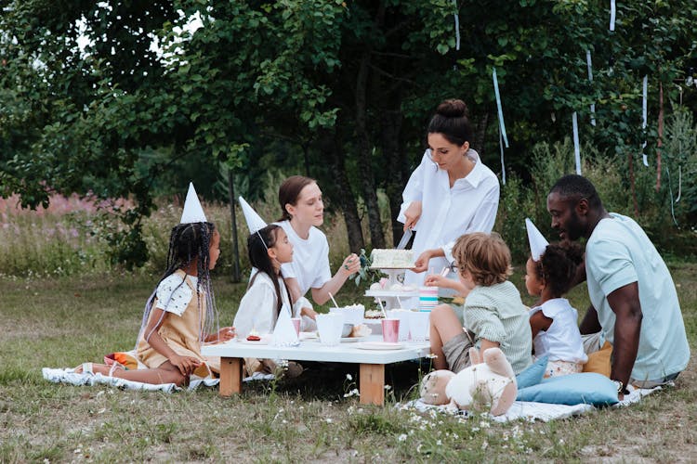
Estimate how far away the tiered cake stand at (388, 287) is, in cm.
550.4
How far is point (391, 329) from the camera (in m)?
4.852
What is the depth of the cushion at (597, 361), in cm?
504.3
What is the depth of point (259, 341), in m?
4.973
